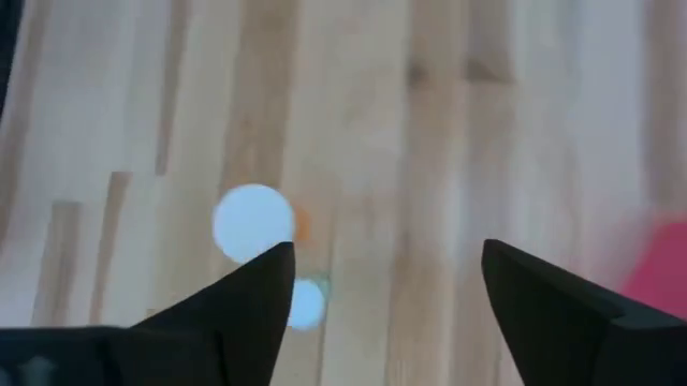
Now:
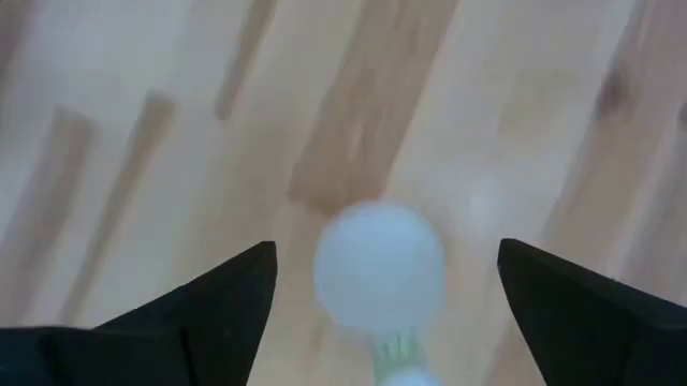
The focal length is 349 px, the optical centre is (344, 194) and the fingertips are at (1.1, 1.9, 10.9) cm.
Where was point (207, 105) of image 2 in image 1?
[150, 169]
